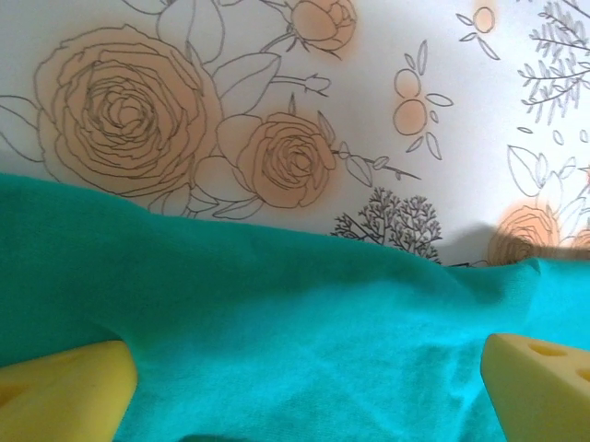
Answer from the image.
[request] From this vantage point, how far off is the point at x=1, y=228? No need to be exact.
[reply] The point at x=1, y=228 sits about 0.08 m away.
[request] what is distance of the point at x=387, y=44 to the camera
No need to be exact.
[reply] Around 0.11 m.
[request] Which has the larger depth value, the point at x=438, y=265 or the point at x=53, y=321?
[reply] I think the point at x=438, y=265.
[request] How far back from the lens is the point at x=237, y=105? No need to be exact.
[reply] I'd estimate 0.09 m.
